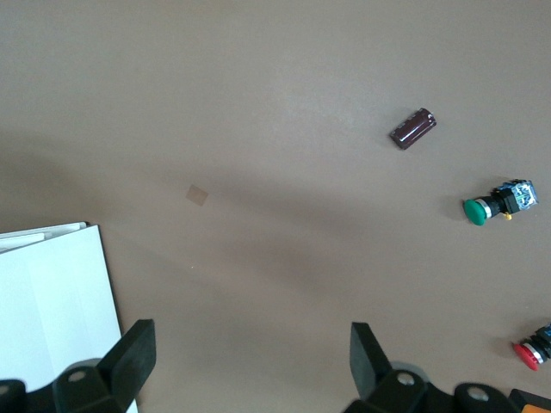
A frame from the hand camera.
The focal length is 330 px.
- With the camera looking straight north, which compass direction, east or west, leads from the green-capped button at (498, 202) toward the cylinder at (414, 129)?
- West
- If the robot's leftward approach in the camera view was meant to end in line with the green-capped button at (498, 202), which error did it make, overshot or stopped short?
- Overshot
